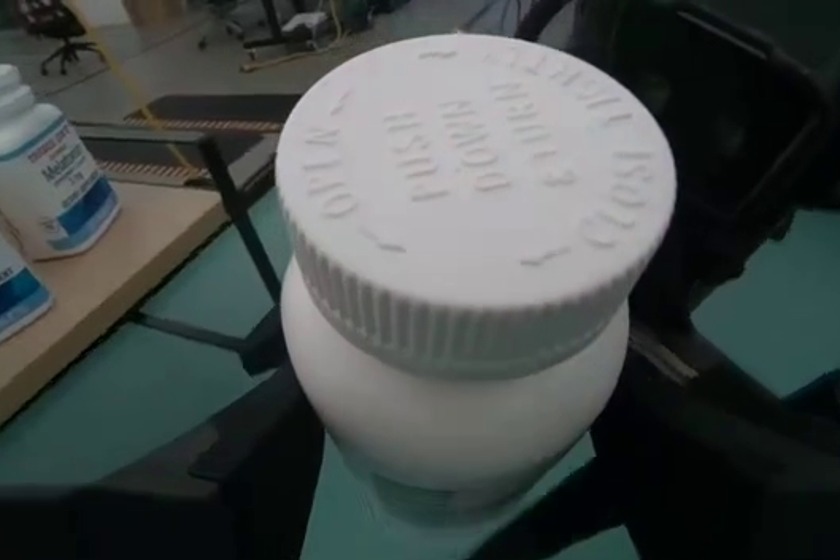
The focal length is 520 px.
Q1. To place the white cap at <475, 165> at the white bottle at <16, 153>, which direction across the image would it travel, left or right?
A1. Left

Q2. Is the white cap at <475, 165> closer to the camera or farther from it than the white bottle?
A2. Closer

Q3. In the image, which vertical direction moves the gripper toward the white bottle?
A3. Up

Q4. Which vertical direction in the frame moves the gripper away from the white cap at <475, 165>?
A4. Down

